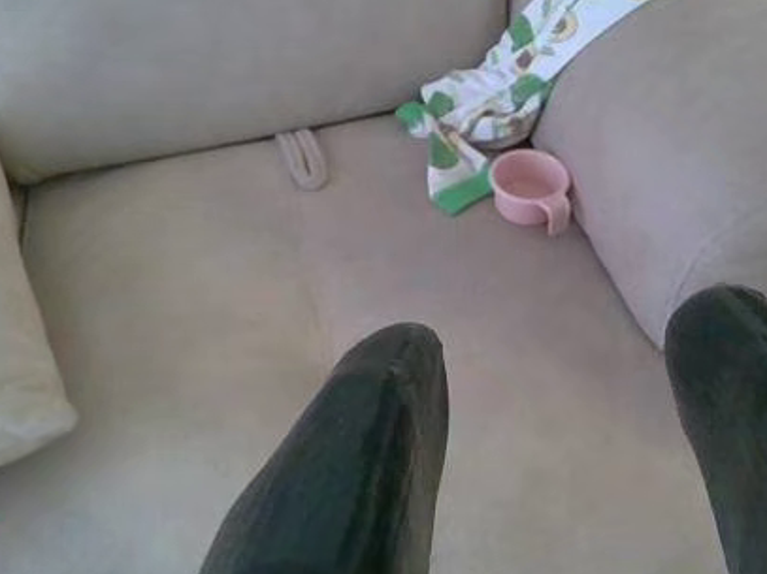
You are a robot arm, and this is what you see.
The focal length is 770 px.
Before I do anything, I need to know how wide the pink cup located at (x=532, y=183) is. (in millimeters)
roughly 70 mm
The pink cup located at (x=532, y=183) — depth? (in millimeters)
Its depth is about 750 mm.
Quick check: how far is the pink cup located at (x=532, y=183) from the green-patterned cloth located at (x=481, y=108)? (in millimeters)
Somewhere around 121 mm.
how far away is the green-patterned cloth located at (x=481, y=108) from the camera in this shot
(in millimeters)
Its depth is about 818 mm.
